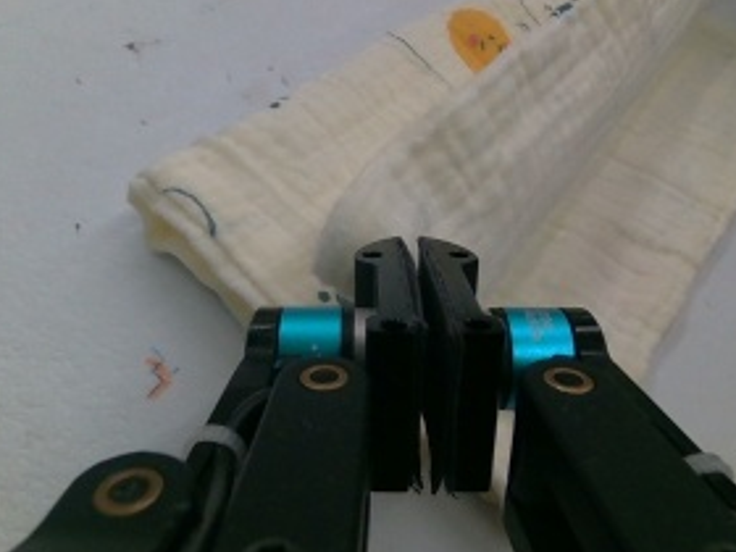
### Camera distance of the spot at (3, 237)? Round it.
~0.16 meters

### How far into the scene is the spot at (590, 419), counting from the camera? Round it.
~0.07 meters

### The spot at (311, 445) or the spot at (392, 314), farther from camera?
the spot at (392, 314)

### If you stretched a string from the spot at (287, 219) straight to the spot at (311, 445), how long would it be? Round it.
~0.10 meters

